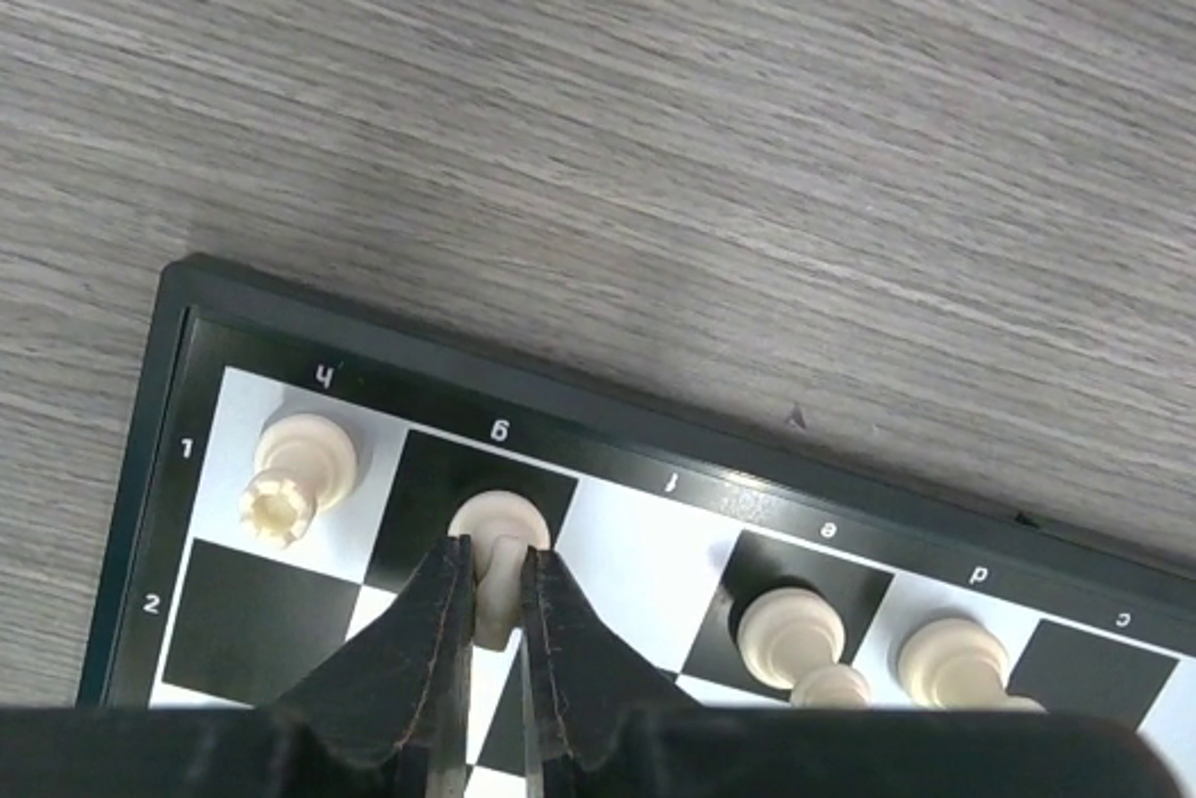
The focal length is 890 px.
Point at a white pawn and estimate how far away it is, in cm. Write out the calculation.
Location: (790, 633)
Opposite edges: (754, 675), (845, 638)
Span in the image = sqrt((845 - 754)^2 + (675 - 638)^2) = 98 px
Real span ≈ 1.7 cm
Depth = focal length * real span / span in the image = 890 * 1.7 / 98 = 15.4 cm
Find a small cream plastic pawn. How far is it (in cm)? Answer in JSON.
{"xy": [314, 444], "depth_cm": 15.0}
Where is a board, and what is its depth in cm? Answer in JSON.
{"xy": [678, 519], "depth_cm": 16.2}
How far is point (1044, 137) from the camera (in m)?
0.159
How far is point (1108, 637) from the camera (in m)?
0.172
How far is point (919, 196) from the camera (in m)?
0.162
